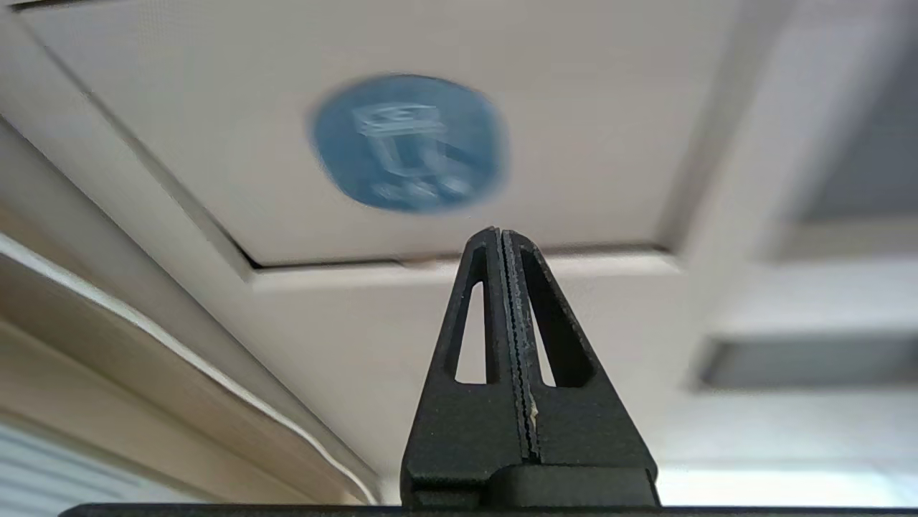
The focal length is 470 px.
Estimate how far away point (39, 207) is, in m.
0.249
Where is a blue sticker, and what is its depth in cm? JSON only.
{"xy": [409, 143], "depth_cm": 25.0}
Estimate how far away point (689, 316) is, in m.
0.373
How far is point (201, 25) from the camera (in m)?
0.197
